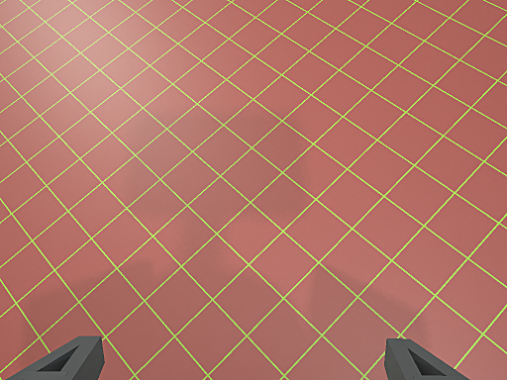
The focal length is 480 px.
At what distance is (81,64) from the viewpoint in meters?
0.277

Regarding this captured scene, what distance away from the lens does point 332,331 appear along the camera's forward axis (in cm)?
18.6

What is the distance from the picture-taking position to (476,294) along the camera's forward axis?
0.606 feet

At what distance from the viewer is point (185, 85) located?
0.845 feet

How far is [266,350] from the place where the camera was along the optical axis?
18.6 cm

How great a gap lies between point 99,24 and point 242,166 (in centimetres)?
14.1

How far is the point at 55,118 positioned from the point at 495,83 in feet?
0.743

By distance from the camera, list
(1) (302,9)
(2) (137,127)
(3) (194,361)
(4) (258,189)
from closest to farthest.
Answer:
(3) (194,361), (4) (258,189), (2) (137,127), (1) (302,9)

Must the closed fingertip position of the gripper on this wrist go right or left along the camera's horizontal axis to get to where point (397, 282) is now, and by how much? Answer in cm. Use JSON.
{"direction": "right", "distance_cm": 6.0}

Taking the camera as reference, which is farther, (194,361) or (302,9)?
(302,9)

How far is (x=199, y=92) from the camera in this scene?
25.4 centimetres

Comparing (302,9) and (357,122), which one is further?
(302,9)

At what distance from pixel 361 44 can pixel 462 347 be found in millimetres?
157

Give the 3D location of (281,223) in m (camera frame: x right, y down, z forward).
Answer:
(0.012, 0.015, 0.211)

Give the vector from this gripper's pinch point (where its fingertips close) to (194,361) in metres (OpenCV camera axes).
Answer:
(-0.021, 0.033, 0.084)

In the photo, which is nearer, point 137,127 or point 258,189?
point 258,189

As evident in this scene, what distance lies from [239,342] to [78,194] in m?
0.109

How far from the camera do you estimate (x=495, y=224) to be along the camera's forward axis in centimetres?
19.6

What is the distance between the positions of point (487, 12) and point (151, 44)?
184mm

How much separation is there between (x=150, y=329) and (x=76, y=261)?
0.050 metres

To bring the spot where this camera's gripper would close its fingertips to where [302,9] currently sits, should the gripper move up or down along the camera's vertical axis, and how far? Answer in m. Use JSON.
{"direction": "up", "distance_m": 0.138}

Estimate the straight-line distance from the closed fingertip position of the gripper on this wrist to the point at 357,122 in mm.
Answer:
152

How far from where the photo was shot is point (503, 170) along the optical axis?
20.7 centimetres

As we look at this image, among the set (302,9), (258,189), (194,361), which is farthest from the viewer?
(302,9)

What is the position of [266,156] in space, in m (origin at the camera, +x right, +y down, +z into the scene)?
(0.006, -0.016, 0.229)

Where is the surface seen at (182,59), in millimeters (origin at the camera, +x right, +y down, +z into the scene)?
(-40, -73, 267)

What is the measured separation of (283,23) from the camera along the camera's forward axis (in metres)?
0.269
